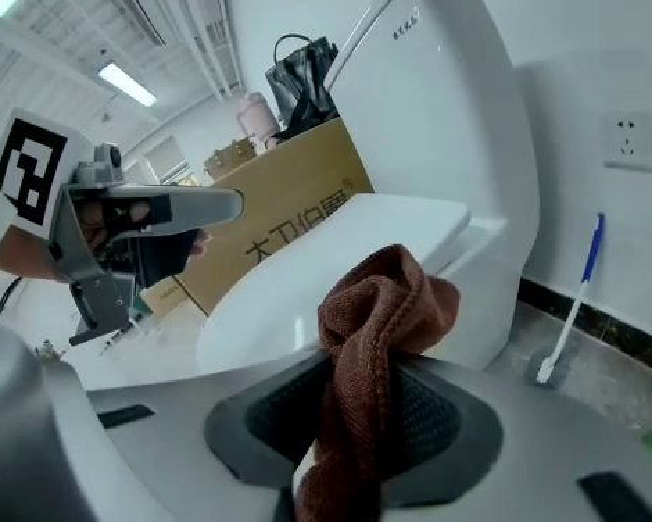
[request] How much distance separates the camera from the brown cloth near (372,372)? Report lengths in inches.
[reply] I'd say 3.3 inches.
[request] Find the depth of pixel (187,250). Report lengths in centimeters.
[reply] Depth: 18.7 centimeters.
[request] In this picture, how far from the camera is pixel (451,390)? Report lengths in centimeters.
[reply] It's about 5.9 centimeters away.
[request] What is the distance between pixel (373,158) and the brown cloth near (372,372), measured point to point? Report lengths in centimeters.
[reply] Looks like 43.4 centimeters.
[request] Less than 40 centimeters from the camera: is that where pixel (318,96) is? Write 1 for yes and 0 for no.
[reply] 0
